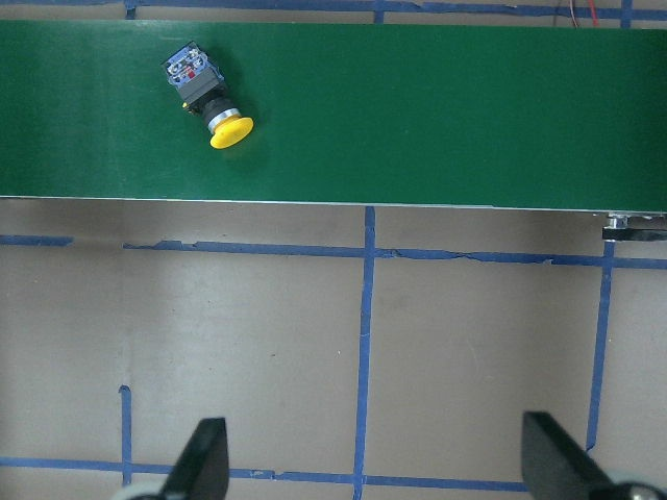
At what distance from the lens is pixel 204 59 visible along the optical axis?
391 mm

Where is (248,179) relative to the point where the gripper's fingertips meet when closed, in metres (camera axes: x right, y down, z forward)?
(-0.086, -0.118, 0.253)

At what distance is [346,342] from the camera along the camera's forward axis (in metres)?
0.496

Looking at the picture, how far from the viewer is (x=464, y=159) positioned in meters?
0.406

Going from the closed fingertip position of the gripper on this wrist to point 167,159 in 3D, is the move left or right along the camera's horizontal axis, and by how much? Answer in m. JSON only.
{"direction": "left", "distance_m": 0.156}

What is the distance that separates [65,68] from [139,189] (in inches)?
4.71

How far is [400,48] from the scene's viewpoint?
0.401 m

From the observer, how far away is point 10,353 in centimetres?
50.6

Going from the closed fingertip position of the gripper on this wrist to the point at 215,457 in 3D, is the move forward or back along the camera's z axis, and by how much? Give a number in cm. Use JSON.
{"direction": "back", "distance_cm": 2.9}

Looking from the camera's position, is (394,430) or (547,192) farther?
(394,430)

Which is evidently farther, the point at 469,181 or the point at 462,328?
the point at 462,328

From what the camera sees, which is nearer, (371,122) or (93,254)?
(371,122)

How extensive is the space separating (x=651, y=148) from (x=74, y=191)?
0.489m

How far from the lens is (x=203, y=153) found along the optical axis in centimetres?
41.3

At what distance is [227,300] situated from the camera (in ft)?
1.626

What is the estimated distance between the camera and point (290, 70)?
0.406m

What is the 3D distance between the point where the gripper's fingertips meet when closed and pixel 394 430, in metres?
0.371

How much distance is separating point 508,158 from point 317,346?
0.256 metres

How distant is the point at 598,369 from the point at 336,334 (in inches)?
10.60

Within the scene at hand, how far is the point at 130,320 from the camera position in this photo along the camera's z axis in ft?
1.639

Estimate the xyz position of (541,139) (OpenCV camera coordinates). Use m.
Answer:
(0.171, -0.092, 0.403)

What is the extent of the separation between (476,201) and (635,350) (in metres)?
0.247

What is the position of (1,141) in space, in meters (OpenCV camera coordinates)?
(-0.289, -0.094, 0.417)

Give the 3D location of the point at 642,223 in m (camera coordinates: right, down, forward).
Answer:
(0.271, -0.024, 0.428)

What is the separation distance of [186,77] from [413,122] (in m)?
0.190
